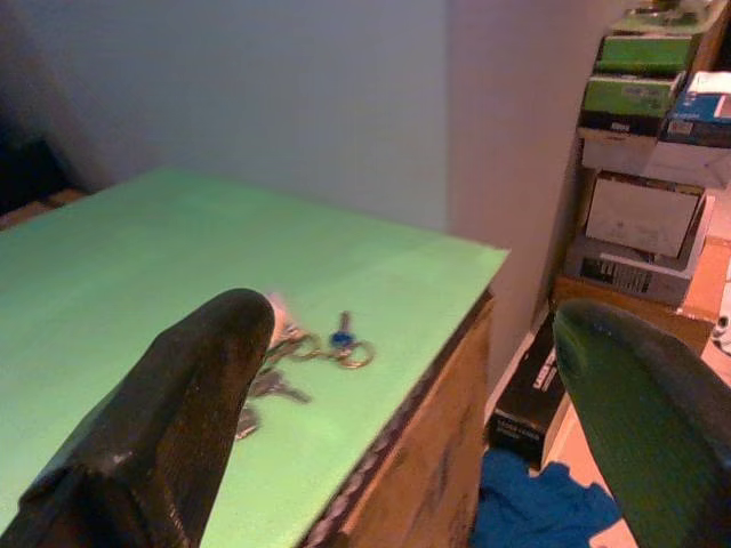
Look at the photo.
camera to pixel x=711, y=347 longer than camera to pixel x=517, y=432?

Yes.

How far apart, point to point, are the keys at pixel x=302, y=348 and pixel x=449, y=19? Tell me briefly.

Best guess: 287 millimetres.

At what distance from the camera does pixel x=442, y=139 appear? Tell me briefly.

Looks like 430 millimetres.

